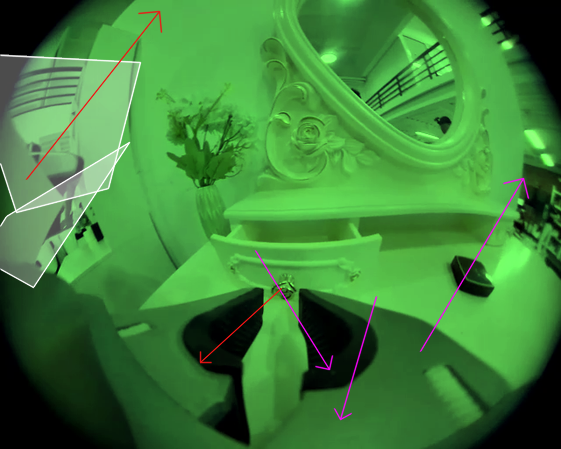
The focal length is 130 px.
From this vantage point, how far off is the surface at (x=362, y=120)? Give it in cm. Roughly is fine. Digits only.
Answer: 17
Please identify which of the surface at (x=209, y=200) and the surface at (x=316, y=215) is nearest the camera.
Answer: surface at (x=316, y=215)
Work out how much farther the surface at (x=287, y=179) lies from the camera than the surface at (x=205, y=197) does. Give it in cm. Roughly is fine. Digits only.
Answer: 4
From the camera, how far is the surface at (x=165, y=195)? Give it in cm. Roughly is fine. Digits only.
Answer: 43
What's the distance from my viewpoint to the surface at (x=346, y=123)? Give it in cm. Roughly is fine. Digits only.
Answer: 19
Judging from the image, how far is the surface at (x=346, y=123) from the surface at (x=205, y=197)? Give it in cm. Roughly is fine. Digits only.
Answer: 29
